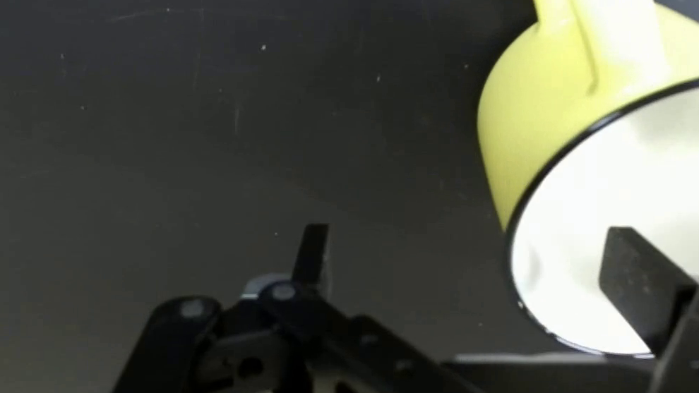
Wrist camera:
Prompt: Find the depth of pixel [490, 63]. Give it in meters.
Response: 0.196

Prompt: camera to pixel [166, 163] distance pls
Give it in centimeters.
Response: 23.1

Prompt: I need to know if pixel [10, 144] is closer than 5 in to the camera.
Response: No.

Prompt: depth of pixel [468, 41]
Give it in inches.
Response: 7.5

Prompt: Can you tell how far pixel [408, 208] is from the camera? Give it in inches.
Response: 9.4

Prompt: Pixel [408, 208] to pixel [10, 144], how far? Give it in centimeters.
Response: 17.5

